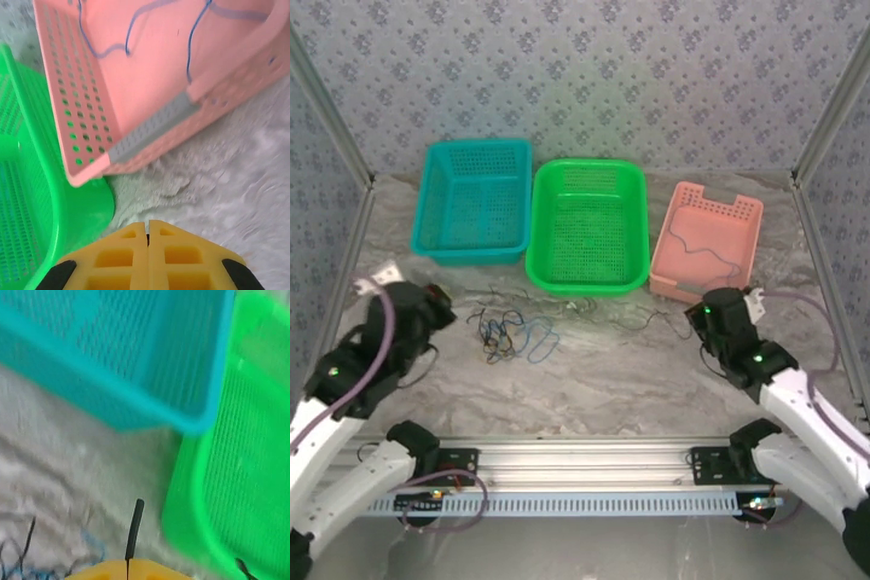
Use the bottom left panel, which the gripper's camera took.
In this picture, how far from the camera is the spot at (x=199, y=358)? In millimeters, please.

431

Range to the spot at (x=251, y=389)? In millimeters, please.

602

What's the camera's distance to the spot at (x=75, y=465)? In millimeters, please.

398

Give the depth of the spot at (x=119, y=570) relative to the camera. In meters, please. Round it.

0.08

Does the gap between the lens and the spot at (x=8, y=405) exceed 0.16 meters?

Yep.

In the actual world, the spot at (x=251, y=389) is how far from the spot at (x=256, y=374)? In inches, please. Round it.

1

